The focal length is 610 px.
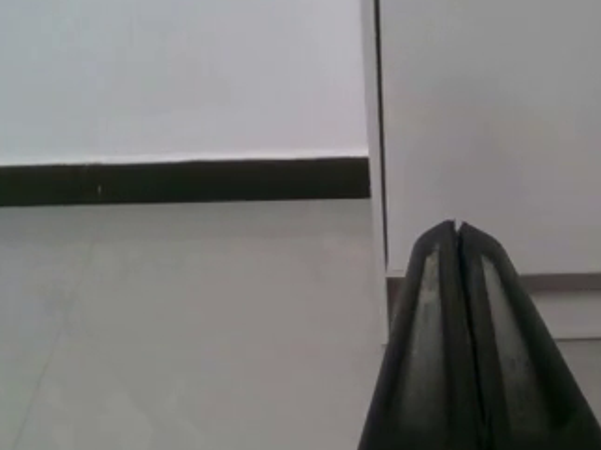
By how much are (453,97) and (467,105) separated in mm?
12

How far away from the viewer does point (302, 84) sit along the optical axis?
0.66 m

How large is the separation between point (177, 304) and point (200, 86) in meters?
0.23

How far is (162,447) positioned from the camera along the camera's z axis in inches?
22.64

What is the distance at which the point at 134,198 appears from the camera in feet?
2.55

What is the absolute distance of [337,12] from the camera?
604mm

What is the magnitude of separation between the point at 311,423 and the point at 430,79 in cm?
34.4

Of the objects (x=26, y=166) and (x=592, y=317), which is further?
(x=26, y=166)

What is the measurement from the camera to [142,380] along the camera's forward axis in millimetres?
627

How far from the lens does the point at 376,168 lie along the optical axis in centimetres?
43.6

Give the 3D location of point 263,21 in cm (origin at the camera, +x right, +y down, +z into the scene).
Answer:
(-3.3, -19.8, 62.0)

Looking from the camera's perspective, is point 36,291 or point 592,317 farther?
point 36,291

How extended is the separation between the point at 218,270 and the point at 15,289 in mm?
223

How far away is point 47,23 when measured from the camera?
2.133 feet

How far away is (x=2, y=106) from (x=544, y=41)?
0.59 meters

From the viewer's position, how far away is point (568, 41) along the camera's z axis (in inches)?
14.00

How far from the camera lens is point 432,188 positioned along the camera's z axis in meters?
0.45

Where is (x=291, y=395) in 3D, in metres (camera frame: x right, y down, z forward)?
(-0.008, 0.166, 0.591)

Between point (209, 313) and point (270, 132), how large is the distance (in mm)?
212

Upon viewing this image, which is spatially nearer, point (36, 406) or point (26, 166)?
point (36, 406)

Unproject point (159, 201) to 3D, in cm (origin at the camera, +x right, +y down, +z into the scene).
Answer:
(-16.7, -2.7, 77.6)
